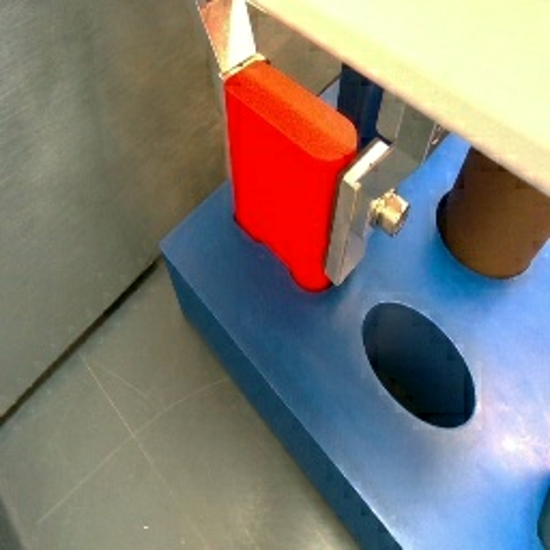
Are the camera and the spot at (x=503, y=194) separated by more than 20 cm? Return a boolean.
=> False
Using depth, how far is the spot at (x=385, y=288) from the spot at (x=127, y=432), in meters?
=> 0.135 m.
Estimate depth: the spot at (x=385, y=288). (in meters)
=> 0.144 m.
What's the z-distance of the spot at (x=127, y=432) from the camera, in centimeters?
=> 16.9 cm.
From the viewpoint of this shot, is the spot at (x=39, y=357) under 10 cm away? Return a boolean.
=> False
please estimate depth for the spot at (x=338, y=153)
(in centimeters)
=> 10.4 cm.
